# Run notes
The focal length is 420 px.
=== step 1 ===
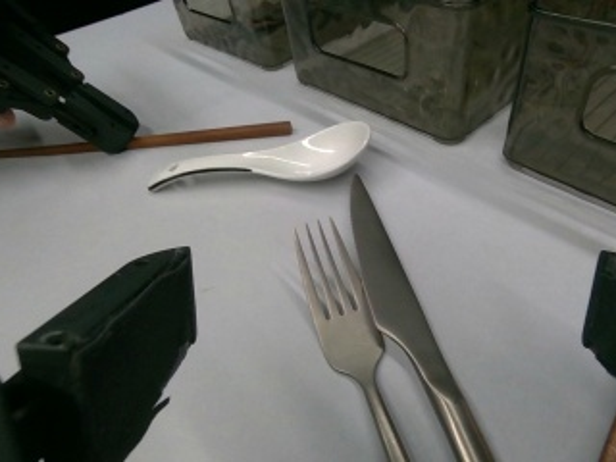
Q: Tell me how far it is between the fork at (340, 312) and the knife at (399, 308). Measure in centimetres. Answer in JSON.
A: {"estimate_cm": 2.4}
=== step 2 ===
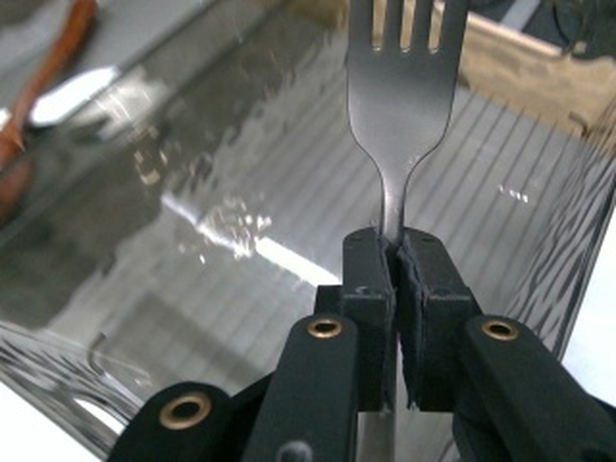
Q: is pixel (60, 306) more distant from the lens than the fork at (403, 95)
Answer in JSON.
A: {"estimate": true}
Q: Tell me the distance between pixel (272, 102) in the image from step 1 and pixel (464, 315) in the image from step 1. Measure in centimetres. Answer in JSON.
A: {"estimate_cm": 21.2}
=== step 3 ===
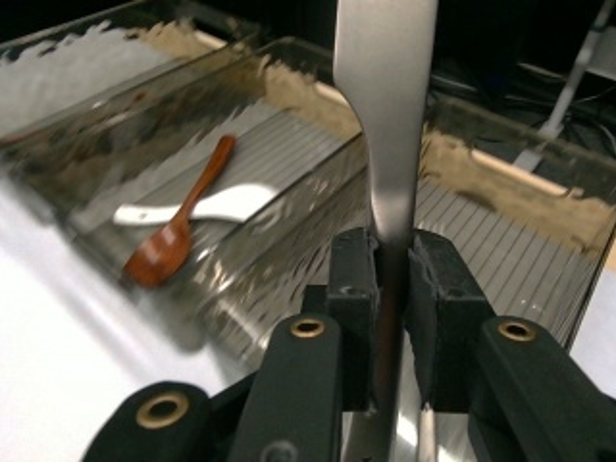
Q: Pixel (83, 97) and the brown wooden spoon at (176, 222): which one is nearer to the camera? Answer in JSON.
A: {"estimate": "brown wooden spoon at (176, 222)"}
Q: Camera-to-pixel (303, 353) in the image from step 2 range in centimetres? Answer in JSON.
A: {"estimate_cm": 6.3}
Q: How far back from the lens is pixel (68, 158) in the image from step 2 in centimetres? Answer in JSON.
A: {"estimate_cm": 16.3}
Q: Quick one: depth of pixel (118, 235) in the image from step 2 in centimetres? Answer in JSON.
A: {"estimate_cm": 20.8}
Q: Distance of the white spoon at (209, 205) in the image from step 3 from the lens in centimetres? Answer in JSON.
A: {"estimate_cm": 34.6}
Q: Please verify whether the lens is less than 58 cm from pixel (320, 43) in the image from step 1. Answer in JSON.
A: {"estimate": true}
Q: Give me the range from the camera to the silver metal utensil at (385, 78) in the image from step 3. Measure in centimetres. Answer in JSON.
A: {"estimate_cm": 7.5}
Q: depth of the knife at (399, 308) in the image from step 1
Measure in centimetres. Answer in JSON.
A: {"estimate_cm": 16.3}
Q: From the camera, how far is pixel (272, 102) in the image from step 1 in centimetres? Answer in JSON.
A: {"estimate_cm": 30.6}
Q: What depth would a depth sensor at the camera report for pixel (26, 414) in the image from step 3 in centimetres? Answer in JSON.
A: {"estimate_cm": 25.7}
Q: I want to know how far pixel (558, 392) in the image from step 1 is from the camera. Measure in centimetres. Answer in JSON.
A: {"estimate_cm": 13.2}
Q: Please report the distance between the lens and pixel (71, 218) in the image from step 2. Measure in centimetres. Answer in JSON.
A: {"estimate_cm": 18.0}
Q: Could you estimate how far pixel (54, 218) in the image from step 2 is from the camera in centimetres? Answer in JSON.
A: {"estimate_cm": 17.3}
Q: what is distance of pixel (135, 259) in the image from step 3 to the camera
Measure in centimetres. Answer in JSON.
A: {"estimate_cm": 30.9}
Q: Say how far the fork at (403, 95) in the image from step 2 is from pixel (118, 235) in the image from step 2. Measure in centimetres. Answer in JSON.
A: {"estimate_cm": 16.6}
